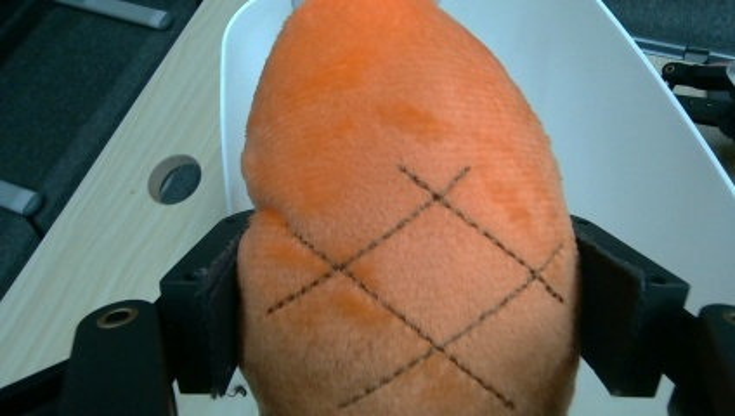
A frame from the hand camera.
[request] Give me the depth of the orange plush drumstick seen at (408, 226).
[reply] about 62mm
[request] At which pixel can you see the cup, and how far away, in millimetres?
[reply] I'd need a view that shows the cup, and this one doesn't.
[request] Find the white bin. Give the pixel, then the depth in millimetres.
[reply] (640, 148), 180mm
[request] From the point at (110, 299), how far is the point at (200, 51)?
[reply] about 252mm
